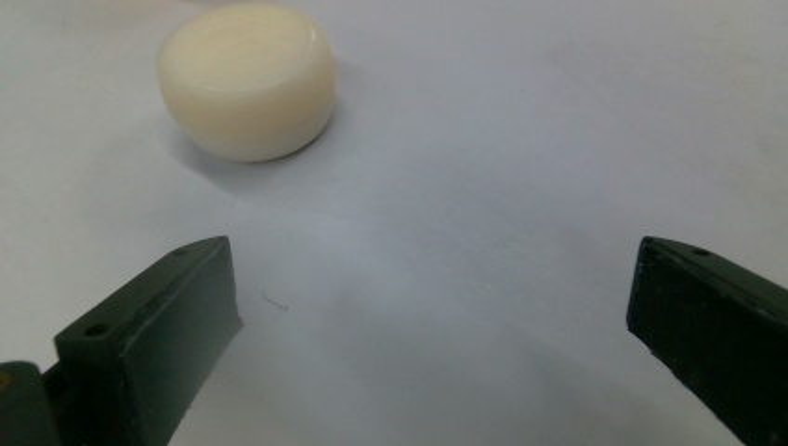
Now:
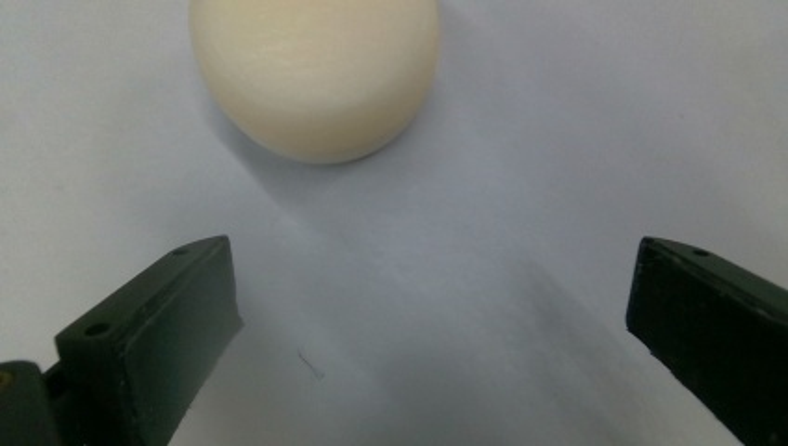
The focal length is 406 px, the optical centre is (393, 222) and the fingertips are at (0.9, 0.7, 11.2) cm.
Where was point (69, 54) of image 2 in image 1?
[56, 133]
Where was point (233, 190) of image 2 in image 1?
[196, 194]
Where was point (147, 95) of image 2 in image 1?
[121, 147]
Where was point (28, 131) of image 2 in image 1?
[18, 186]
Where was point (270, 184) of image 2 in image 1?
[225, 184]
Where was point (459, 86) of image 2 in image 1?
[360, 101]
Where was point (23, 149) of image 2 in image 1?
[12, 199]
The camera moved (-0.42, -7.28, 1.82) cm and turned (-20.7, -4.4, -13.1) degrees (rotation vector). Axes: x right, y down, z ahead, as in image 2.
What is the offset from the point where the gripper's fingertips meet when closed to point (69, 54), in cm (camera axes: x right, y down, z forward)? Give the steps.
Same point in image 1: (56, 133)
Lens distortion: small
Corrected for the turn = (56, 133) rotated by (20.7, 4.4, 13.1) degrees = (96, -117)
Shift in y = -117 - 54 = -171 px
Pixels from centre = -117 - 222 = -339 px
Depth = (focal length * move down - pixels from centre * move ahead) / shift = (406 * (-7.28) - (-339) * 1.82) / (-171) = (-2955.68 - (-616.98)) / (-171) = -2338.7 / (-171) = 13.7 cm
Right of the camera ≈ -11.1 cm
Down from the camera ≈ -5.7 cm
Offset = (right, down, depth) - fingertips = (-11.1, -5.7, 13.7) - (0.9, 0.7, 11.2) = (-12.0, -6.4, 2.5) cm
Between the fingers? no
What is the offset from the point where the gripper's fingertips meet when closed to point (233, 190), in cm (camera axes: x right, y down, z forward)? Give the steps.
Same point in image 1: (196, 194)
Lens distortion: small
Corrected for the turn = (196, 194) rotated by (20.7, 4.4, 13.1) degrees = (243, -6)
Shift in y = -6 - 190 = -196 px
Pixels from centre = -6 - 222 = -228 px
Depth = (focal length * move down - pixels from centre * move ahead) / shift = (406 * (-7.28) - (-228) * 1.82) / (-196) = (-2955.68 - (-414.96)) / (-196) = -2540.72 / (-196) = 13.0 cm
Right of the camera = (x - centre x) * depth / focal length = (233 - 393) * 13.0 / 406 = -5.1 cm
Down from the camera = (y - centre y) * depth / focal length = (190 - 222) * 13.0 / 406 = -1.0 cm
Offset = (right, down, depth) - fingertips = (-5.1, -1.0, 13.0) - (0.9, 0.7, 11.2) = (-6.0, -1.7, 1.8) cm
Between the fingers? no
